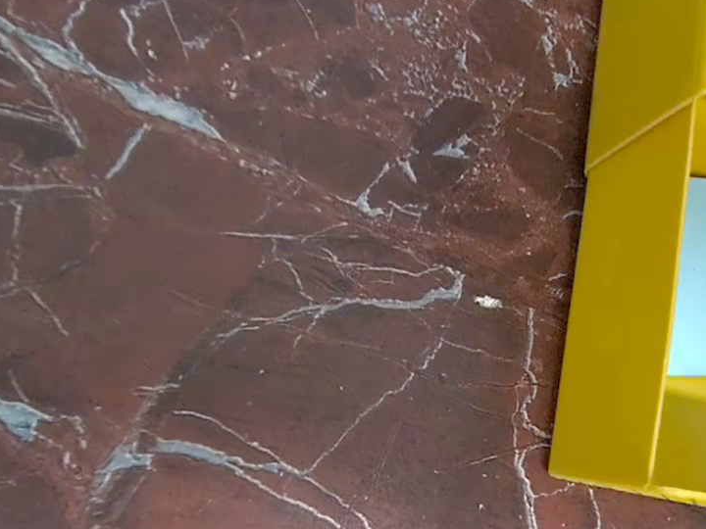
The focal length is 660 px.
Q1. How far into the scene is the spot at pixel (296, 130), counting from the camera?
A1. About 9.7 in

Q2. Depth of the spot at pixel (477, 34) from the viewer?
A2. About 10.9 in

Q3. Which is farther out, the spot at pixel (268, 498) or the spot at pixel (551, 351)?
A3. The spot at pixel (551, 351)

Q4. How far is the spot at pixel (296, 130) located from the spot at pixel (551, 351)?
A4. About 4.9 in

